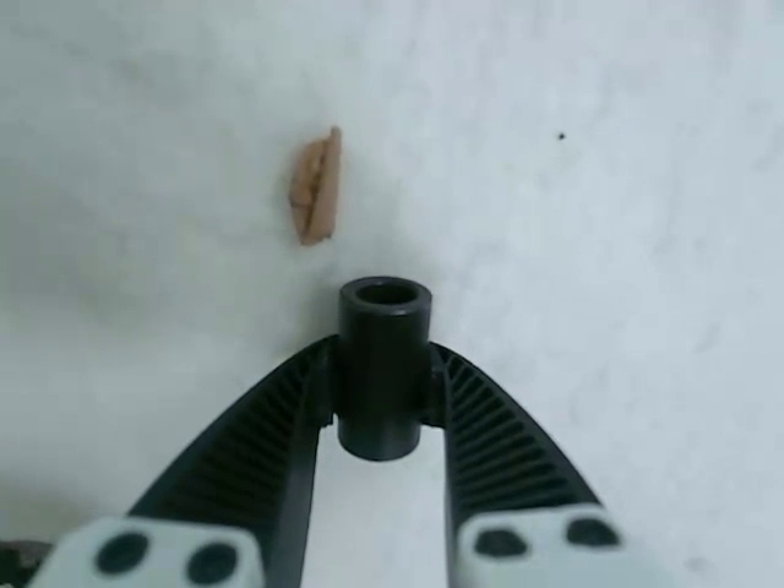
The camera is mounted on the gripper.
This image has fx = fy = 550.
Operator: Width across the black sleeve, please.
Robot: Roughly 0.7 inches.
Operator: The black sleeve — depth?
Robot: Approximately 4.1 inches.
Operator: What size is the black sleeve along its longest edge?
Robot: 1.6 inches.
